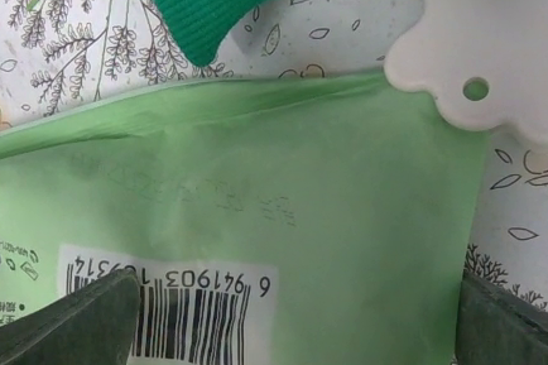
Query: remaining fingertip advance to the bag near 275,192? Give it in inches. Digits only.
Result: 0.7
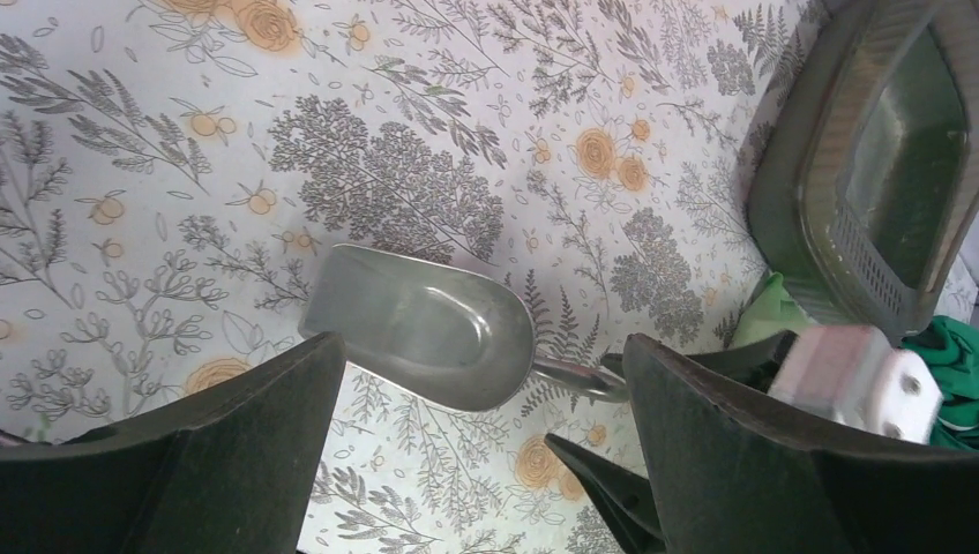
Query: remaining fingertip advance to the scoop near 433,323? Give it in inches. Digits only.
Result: 4.0
